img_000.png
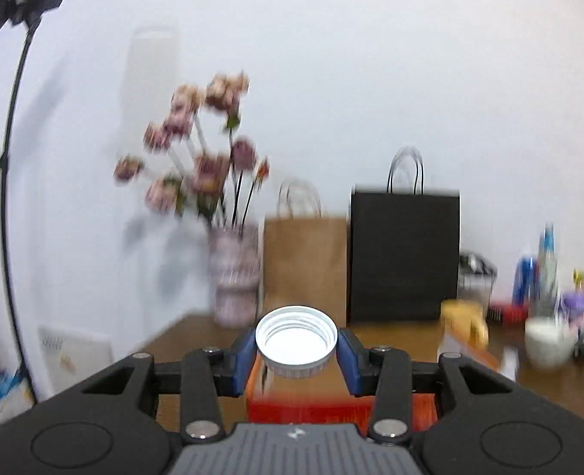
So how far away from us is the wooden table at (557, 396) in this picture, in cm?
33.0 cm
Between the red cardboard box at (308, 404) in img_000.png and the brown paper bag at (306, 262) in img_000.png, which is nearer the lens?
the red cardboard box
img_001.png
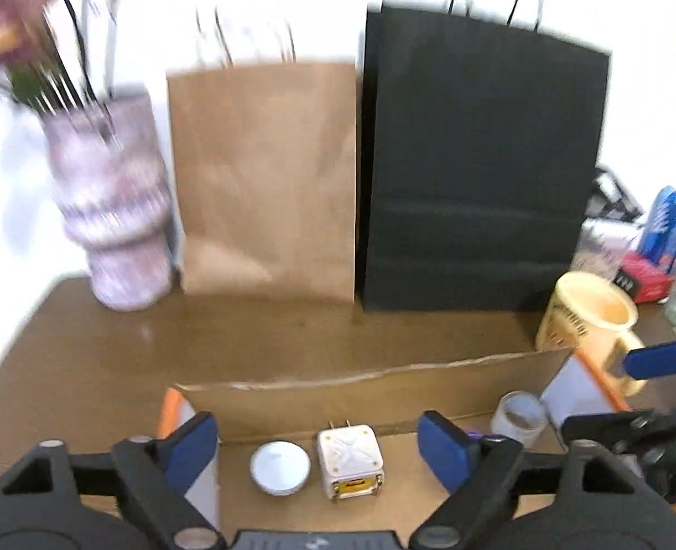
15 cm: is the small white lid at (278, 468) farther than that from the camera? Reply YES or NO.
YES
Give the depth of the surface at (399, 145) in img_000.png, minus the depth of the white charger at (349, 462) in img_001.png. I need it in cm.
52.1 cm
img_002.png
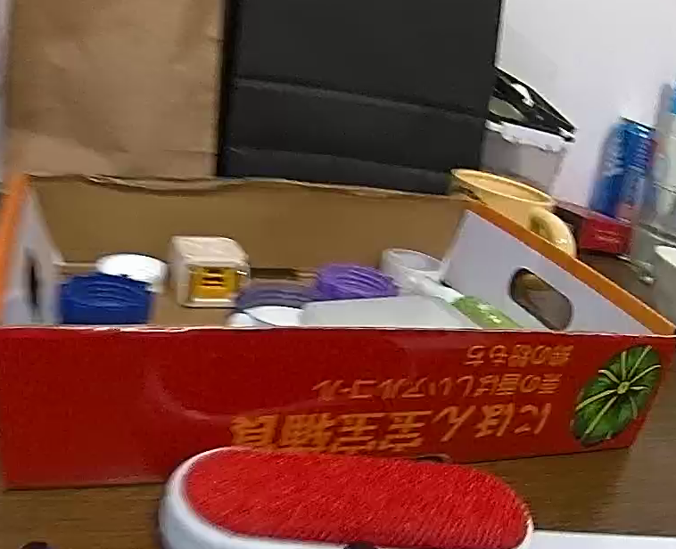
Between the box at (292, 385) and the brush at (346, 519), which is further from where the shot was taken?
the box
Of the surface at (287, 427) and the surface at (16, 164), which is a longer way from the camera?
the surface at (16, 164)
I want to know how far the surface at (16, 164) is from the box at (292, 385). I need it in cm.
47.9 cm
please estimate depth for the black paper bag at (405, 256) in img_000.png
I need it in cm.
69.1 cm
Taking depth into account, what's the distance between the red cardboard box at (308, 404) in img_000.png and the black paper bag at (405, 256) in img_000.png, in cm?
46.5 cm
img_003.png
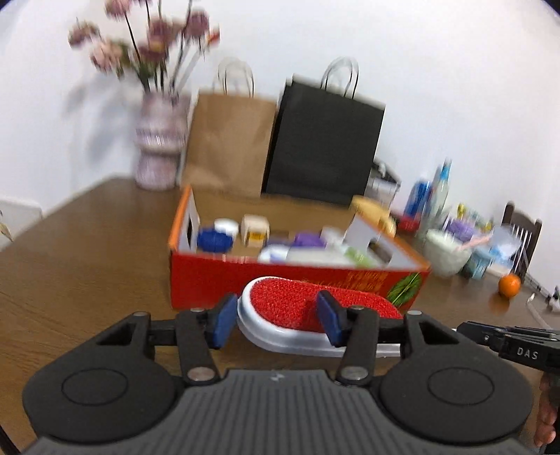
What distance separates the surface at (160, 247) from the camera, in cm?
35.2 cm
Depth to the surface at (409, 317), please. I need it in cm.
9.1 cm
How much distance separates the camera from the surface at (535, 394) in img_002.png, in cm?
29.0 cm
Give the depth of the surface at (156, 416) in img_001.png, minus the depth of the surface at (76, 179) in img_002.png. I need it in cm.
-7.8 cm
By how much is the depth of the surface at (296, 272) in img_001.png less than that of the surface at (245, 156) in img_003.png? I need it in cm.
15.4 cm
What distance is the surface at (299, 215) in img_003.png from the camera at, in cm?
48.5 cm
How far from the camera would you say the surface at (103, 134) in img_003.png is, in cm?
60.0 cm
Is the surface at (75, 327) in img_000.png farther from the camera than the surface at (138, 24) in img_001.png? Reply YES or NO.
YES
